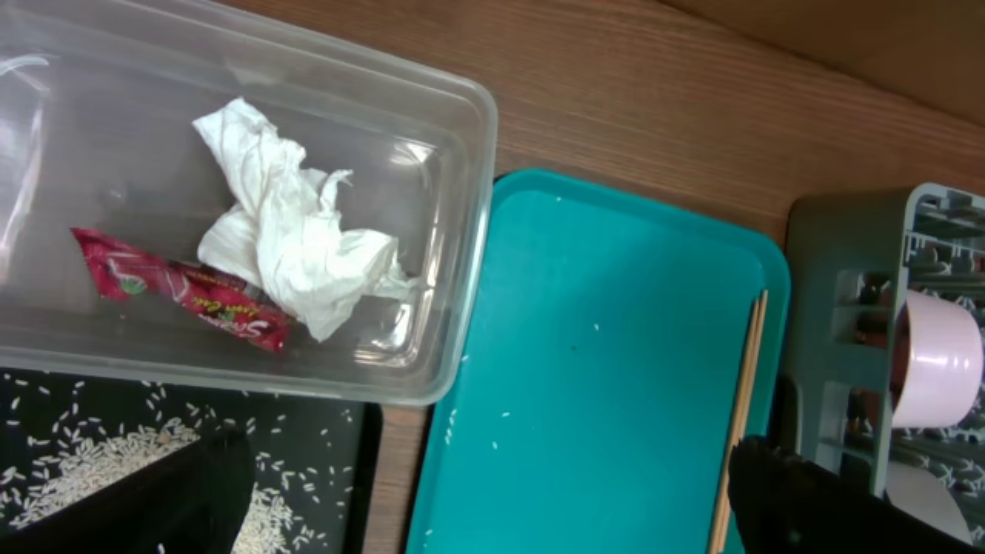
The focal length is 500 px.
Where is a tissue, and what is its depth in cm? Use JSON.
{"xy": [274, 240], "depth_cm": 30.0}
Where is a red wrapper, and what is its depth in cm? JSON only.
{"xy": [131, 271], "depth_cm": 30.0}
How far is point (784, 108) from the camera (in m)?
0.48
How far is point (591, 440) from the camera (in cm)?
41.3
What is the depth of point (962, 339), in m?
0.38
